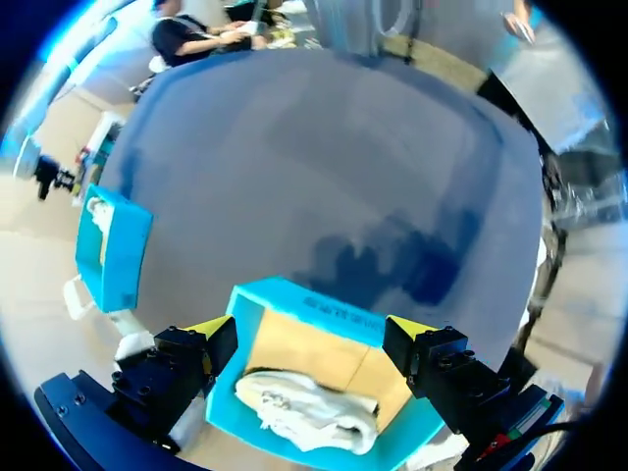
- nearer the camera, pixel (x=356, y=366) or pixel (x=183, y=246): Pixel (x=356, y=366)
- pixel (x=450, y=265) camera depth: 327 mm
- camera-to-pixel (x=435, y=290) distance: 328 mm
- nearest to cam (pixel (x=234, y=139)|pixel (x=358, y=410)): Pixel (x=358, y=410)
- distance camera to pixel (x=166, y=282): 429 mm
- pixel (x=166, y=282) / pixel (x=435, y=290) distance: 610 mm
- est. distance pixel (x=358, y=410) to pixel (x=234, y=139): 635 mm
